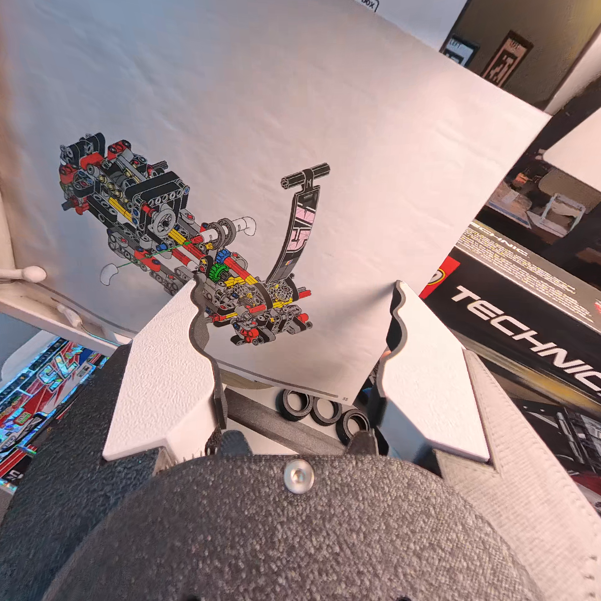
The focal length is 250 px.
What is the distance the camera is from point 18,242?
0.15 metres

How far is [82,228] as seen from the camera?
0.14 meters

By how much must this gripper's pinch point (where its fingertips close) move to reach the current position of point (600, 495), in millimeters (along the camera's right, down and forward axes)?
(261, 184, 67)

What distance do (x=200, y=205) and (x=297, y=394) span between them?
0.923 feet

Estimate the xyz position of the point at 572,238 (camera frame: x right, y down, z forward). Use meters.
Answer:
(0.293, -0.066, 0.271)

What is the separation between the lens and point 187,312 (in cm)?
10.1

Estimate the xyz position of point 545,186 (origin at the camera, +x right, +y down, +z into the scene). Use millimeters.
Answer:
(1228, -574, 1265)

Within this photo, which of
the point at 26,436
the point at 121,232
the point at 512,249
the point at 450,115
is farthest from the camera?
the point at 26,436

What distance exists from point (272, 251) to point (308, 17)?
0.306 feet

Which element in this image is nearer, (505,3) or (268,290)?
(268,290)

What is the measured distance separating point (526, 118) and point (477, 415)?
12.6 centimetres

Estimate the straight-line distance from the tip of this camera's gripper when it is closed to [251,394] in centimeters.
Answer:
23.4

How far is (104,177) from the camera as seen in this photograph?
0.418 ft

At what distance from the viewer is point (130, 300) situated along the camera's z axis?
15.1 cm

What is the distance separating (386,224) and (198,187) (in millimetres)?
94

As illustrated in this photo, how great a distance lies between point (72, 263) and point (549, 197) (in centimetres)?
177.2

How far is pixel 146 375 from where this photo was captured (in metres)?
0.07

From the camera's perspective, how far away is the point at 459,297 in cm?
19.0

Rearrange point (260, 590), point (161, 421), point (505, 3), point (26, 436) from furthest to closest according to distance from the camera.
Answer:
point (505, 3)
point (26, 436)
point (161, 421)
point (260, 590)

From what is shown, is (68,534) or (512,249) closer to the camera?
(68,534)

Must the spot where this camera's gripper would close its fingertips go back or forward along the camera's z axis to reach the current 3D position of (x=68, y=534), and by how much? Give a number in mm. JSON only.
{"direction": "back", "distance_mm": 108}

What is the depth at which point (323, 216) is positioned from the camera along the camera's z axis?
4.94 inches

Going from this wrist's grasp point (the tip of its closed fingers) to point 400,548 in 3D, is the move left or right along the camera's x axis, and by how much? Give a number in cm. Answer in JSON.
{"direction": "right", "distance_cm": 1.6}

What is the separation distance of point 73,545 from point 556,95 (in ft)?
0.80

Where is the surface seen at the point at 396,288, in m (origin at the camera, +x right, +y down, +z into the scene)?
(0.045, -0.006, 0.119)

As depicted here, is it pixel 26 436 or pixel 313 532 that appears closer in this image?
pixel 313 532

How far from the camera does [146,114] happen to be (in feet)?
0.37
